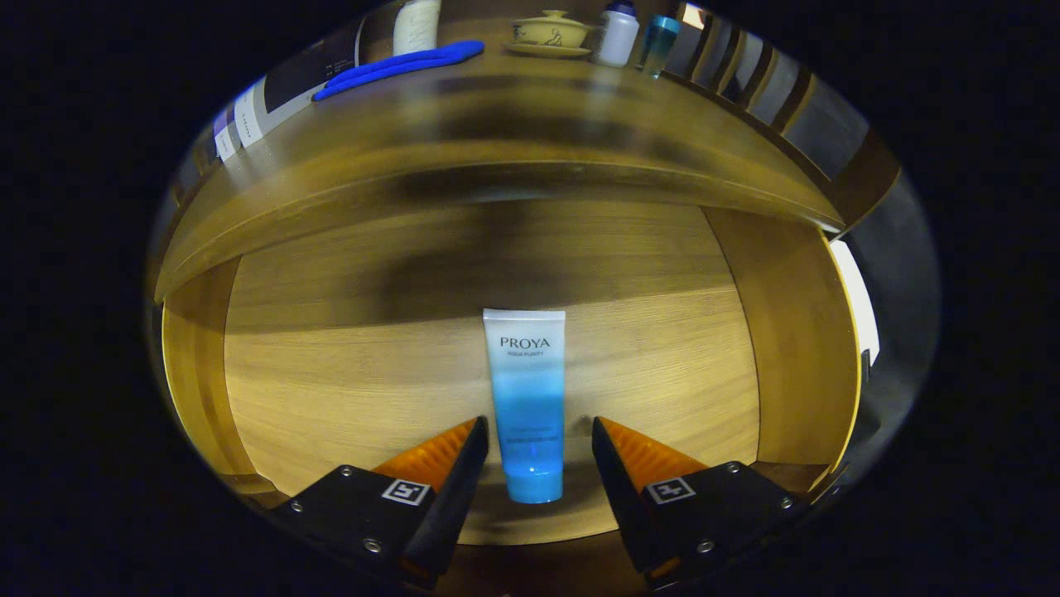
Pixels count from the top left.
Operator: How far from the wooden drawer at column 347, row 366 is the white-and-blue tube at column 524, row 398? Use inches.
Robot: The distance is about 4.4in.
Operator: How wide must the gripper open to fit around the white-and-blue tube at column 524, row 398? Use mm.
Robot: That'd be about 37mm.
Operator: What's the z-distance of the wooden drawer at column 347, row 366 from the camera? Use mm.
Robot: Looks like 135mm.
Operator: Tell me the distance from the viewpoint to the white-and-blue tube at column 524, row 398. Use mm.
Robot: Depth: 134mm.
